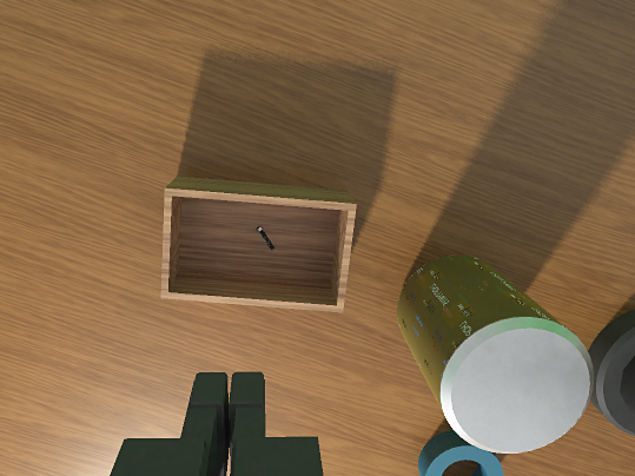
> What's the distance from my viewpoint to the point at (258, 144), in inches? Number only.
13.9
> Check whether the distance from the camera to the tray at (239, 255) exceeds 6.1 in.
yes
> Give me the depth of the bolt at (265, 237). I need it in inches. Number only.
14.3
